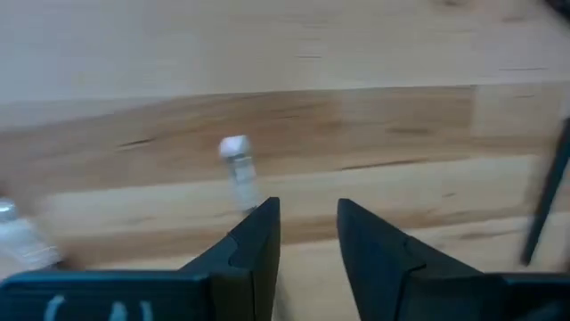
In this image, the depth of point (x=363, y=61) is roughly fourteen centimetres.
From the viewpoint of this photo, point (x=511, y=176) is seventeen centimetres away.
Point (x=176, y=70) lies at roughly thirteen centimetres from the camera.
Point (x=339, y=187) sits sixteen centimetres from the camera.
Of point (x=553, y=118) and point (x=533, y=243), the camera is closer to point (x=553, y=118).
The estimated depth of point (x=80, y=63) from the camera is twelve centimetres.
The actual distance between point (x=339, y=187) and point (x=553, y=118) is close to thirteen centimetres.
